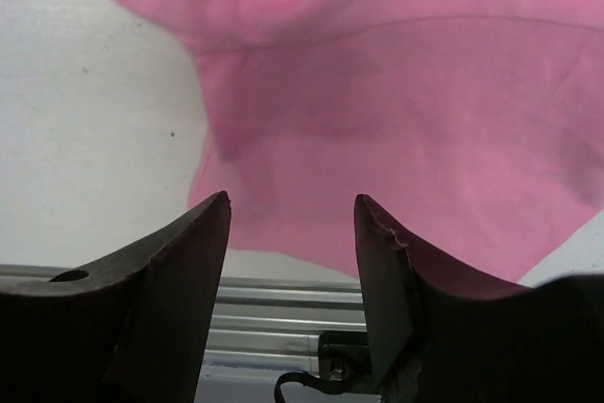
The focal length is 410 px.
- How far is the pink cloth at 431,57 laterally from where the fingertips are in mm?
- 52 mm to the right
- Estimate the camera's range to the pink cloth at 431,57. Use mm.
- Approx. 152 mm
